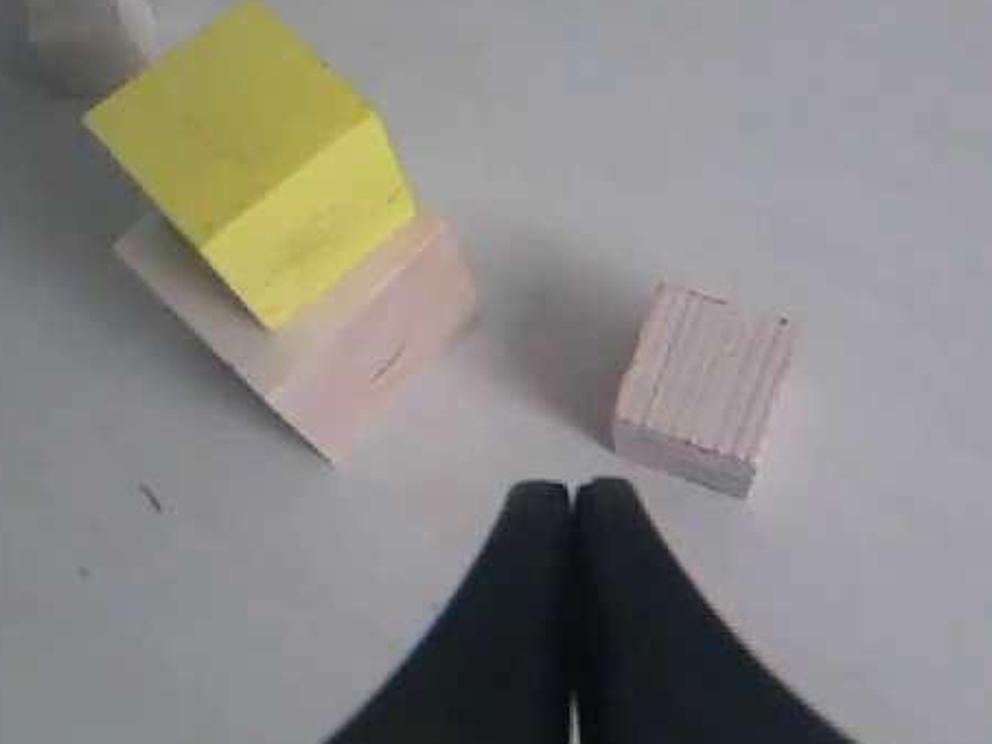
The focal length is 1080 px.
[INFO] the smaller wood cube near (x=706, y=388) width across (cm): 4.8
[INFO] lens-to-smaller wood cube near (x=706, y=388) distance (cm): 34.6
